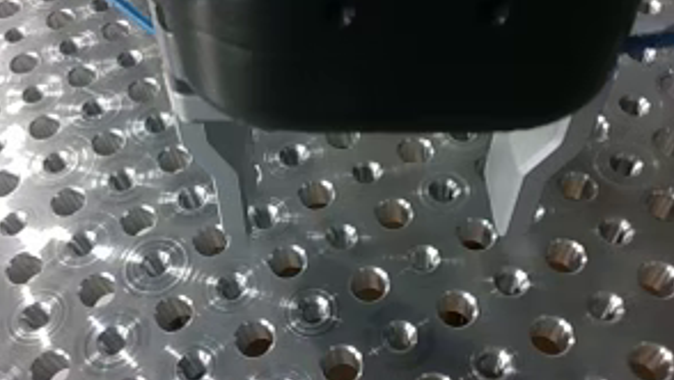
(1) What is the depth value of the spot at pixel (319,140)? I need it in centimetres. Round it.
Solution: About 18 cm.
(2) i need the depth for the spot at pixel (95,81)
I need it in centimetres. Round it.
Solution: That's 20 cm.
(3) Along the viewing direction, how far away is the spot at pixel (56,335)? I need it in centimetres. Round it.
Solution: That's 16 cm.
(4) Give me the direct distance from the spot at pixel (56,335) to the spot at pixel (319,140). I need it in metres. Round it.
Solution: Best guess: 0.08 m.
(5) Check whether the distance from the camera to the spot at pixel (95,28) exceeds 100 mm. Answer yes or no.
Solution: Yes.
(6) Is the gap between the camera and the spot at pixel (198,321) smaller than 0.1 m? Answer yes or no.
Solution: No.
